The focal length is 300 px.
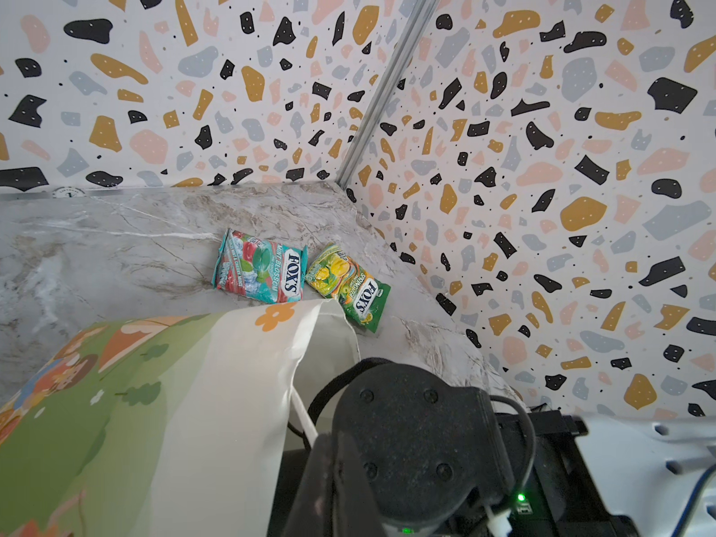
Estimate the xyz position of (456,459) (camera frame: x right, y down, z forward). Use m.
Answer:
(0.036, 0.066, 0.111)

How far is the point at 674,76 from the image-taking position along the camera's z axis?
49.9 centimetres

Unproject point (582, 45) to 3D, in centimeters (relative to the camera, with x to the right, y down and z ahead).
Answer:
(37.6, -35.1, 55.4)

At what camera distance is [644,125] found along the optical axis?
525 mm

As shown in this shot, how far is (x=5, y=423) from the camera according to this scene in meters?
0.149

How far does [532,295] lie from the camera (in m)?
0.667

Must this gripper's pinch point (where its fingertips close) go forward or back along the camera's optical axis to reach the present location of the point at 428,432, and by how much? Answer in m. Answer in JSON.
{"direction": "forward", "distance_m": 0.025}

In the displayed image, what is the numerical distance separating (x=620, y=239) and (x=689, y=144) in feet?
0.487

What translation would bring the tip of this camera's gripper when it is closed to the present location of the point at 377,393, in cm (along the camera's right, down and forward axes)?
(1.4, -0.6, 3.5)

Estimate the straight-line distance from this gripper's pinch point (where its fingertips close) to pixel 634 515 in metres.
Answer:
0.152

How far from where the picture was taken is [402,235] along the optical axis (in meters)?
0.829

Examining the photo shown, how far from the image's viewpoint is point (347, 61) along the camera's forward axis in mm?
648

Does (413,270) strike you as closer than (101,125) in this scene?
No

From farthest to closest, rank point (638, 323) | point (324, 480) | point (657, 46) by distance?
1. point (638, 323)
2. point (657, 46)
3. point (324, 480)

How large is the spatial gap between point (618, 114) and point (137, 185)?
2.730 feet

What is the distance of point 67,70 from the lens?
37.4 centimetres

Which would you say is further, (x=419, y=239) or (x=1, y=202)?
(x=419, y=239)

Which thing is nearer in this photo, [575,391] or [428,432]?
[428,432]

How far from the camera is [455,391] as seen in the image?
0.128m

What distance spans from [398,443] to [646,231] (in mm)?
643

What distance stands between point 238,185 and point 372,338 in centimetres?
43.8

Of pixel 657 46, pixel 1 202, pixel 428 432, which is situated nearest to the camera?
pixel 428 432

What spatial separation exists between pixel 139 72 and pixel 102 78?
4.7 cm

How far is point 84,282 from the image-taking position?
0.366m

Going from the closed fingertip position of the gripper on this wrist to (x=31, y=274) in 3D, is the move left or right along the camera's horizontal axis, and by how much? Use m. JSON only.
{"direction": "left", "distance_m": 0.393}

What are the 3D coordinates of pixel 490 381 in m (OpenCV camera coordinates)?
(0.275, 0.224, 0.639)

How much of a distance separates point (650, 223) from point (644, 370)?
0.249 metres
